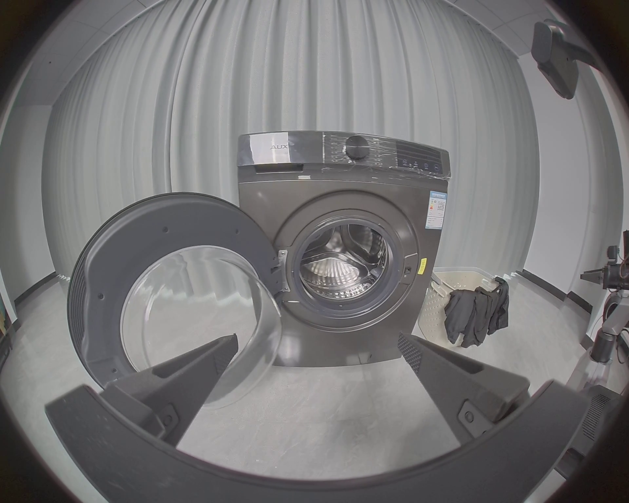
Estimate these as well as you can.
Give me the direct distance from the spot at (241, 255) to the spot at (439, 316). Measure in meters.
About 0.846 m
Give me the direct distance from the spot at (307, 111) to the spot at (281, 257). Measure in meters.
About 0.818 m
Give me the direct distance from the spot at (298, 250) to the spot at (287, 401). Measure in meters.
About 0.566 m
how about the spot at (298, 250), is it farther than 0.3 m from the camera
Yes
Are the camera and the spot at (287, 401) separated by more than 0.9 m?
No
Is the spot at (281, 257) nearer to the camera than the spot at (241, 255), or the other way round?
The spot at (241, 255)
